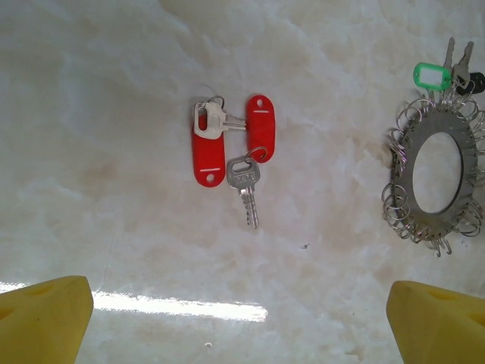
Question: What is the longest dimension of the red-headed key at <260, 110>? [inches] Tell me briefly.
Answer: Best guess, 1.9 inches.

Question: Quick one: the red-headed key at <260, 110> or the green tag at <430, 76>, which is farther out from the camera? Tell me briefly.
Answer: The green tag, I'd say.

